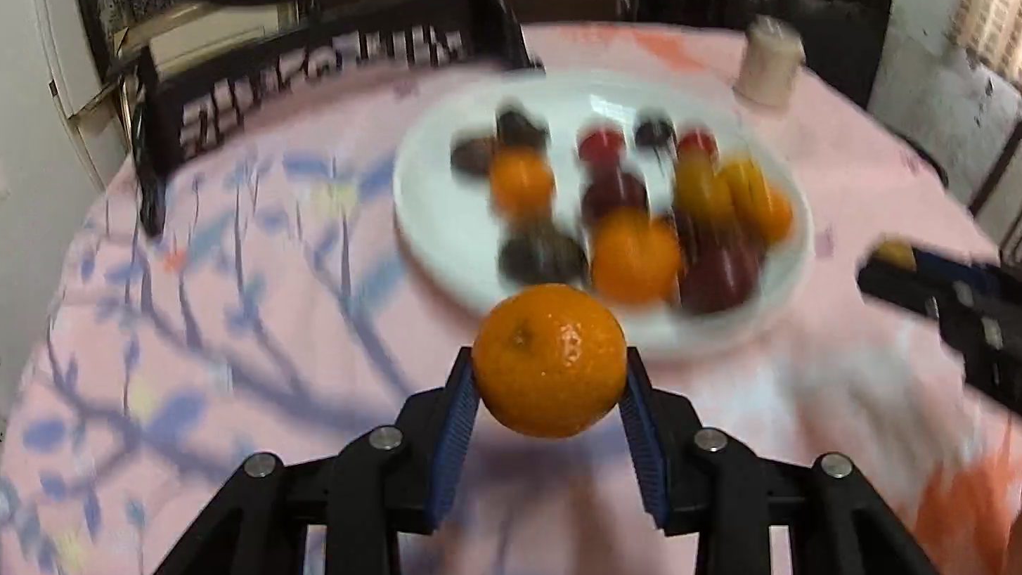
- how wide would u say the mandarin is
I need it in centimeters.
= 3.8
- Along the viewing direction, how far away is the pink tablecloth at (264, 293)? I need it in centimeters.
= 20.9
- I want to know how far the mandarin is from the camera. I need it in centimeters.
= 9.7
- How distant is the mandarin at (550, 361) from the pink tablecloth? I need it in centimeters.
= 19.7
